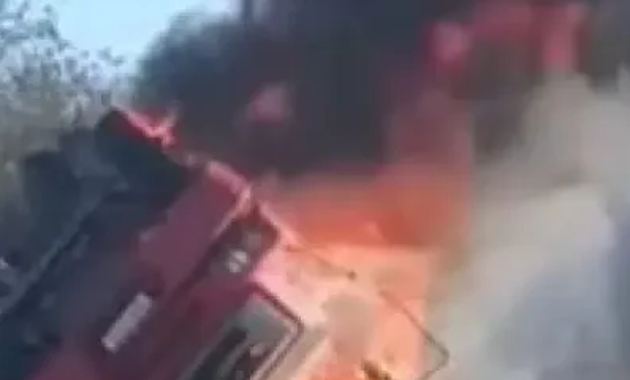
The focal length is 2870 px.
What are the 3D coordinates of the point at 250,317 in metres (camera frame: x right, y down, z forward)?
(-0.43, 0.85, 19.22)

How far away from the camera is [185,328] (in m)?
19.4

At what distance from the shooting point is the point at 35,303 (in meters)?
20.3

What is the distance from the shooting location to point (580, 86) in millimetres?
21027

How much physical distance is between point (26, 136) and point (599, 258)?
3147 cm

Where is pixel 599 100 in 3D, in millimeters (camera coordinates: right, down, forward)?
(2092, -658, 21233)

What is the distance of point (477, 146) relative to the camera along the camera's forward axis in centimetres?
2101

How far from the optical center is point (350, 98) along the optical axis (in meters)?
21.1

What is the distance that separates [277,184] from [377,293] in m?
1.81

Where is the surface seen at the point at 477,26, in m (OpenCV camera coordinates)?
(1.18, -1.19, 20.87)

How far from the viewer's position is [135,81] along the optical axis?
2496 centimetres

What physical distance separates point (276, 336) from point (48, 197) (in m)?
3.10

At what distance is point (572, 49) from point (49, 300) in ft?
13.8

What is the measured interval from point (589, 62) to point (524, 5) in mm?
646

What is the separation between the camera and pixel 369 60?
21140 millimetres

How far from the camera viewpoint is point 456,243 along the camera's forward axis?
21320 mm

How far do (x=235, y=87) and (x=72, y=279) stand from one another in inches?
109

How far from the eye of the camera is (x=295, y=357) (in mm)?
19236
